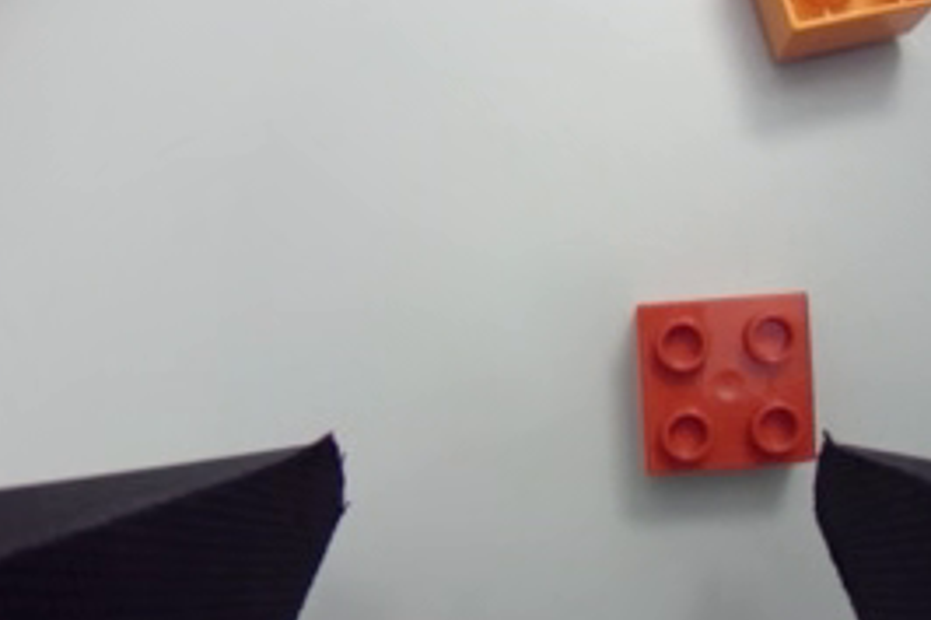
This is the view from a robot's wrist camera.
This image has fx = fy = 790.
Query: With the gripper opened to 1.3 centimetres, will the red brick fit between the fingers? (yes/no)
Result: No
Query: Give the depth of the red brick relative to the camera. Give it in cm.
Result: Depth: 14.2 centimetres.
